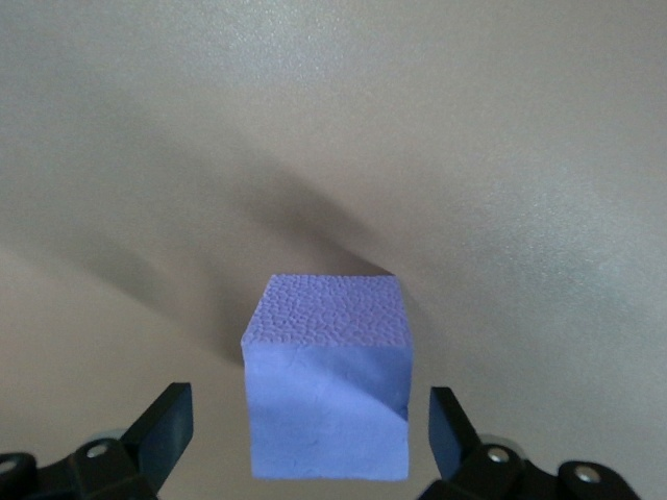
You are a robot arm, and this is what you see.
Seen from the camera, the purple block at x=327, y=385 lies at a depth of 14.1 cm.
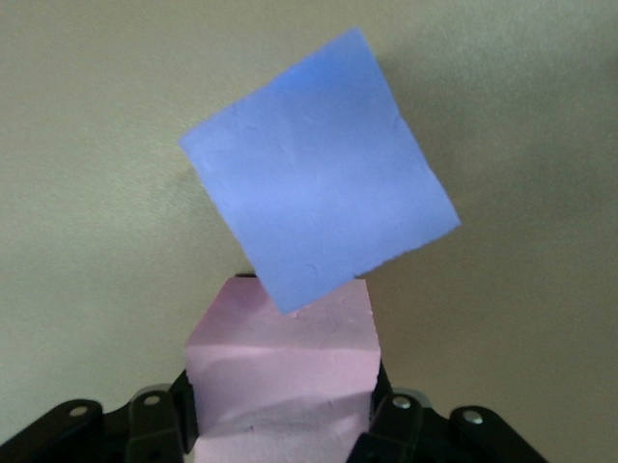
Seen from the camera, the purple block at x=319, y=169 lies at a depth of 10.5 cm.
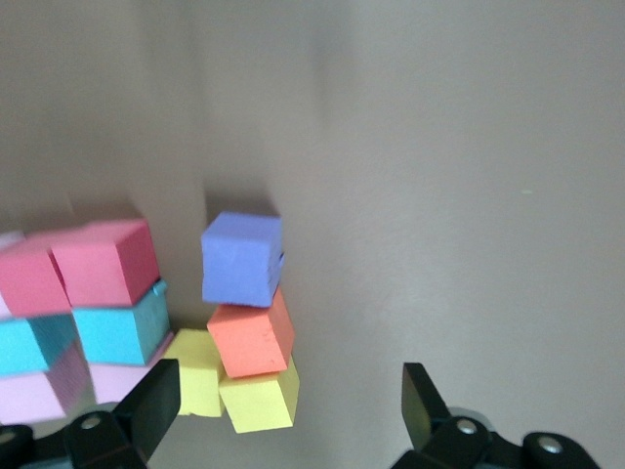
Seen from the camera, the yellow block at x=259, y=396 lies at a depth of 34.9 cm.
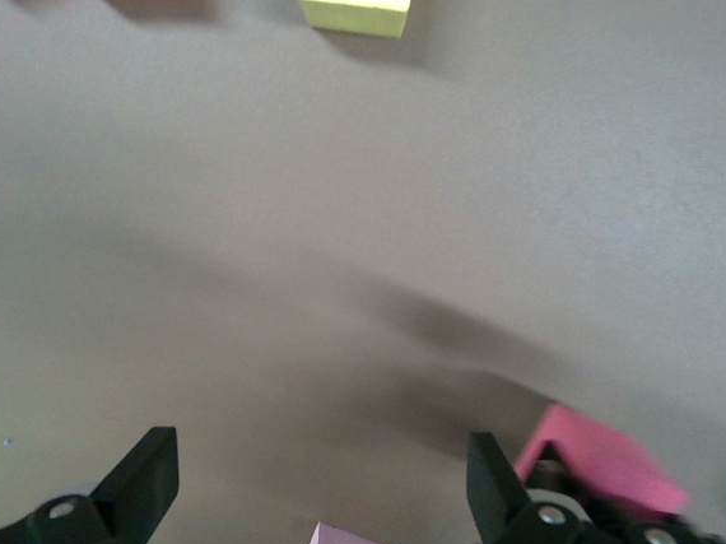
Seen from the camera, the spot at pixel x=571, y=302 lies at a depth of 35.4 cm.
